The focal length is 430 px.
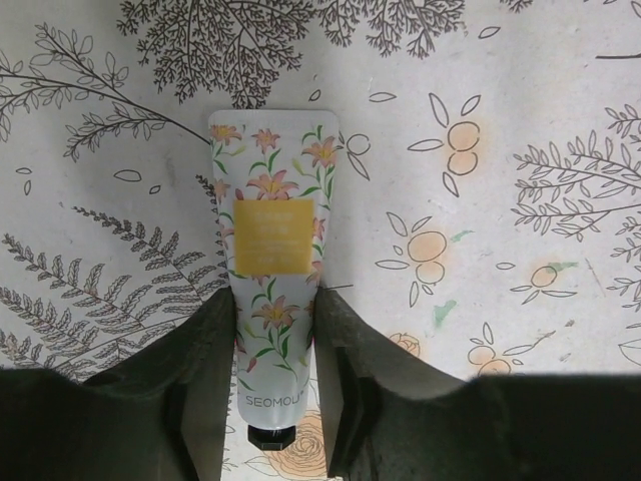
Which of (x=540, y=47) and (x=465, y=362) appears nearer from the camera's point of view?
(x=540, y=47)

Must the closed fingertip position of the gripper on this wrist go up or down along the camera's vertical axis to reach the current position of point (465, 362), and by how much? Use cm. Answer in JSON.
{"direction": "down", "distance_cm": 2.5}

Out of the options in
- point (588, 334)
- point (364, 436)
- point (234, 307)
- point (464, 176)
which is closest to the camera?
point (364, 436)

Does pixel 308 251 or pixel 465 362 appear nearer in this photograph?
pixel 308 251

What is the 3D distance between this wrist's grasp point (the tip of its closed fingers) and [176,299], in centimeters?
3.7

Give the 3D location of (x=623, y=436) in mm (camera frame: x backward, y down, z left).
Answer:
(-32, 14, -22)

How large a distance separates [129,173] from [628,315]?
7.03 inches

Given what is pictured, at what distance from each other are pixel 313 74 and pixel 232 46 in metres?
0.024

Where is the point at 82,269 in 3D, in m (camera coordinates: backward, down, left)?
(-0.143, 0.010, 0.083)

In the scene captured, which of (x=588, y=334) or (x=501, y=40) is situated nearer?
(x=501, y=40)

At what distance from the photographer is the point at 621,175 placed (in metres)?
0.140

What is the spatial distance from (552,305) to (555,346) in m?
0.018

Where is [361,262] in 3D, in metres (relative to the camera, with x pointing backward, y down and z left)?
(-0.147, 0.007, -0.013)

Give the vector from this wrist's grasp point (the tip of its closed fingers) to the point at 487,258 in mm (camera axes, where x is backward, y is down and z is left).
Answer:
(-1, -14, -70)

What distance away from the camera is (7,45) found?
116mm

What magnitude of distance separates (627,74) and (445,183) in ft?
0.187

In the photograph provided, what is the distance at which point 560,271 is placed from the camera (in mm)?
153

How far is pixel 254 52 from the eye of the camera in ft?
0.397

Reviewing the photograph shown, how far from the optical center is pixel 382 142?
133 millimetres

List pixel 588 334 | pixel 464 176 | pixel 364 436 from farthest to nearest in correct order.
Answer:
pixel 588 334, pixel 464 176, pixel 364 436

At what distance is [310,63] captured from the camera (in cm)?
12.3

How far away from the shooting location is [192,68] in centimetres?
12.1

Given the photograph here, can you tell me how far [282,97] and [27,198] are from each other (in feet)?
0.294

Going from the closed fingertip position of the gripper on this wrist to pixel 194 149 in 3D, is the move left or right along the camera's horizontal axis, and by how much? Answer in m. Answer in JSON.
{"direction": "left", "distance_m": 0.025}

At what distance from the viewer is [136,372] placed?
0.234ft

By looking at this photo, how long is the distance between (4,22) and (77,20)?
0.069 ft

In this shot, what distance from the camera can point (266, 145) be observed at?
4.94 inches
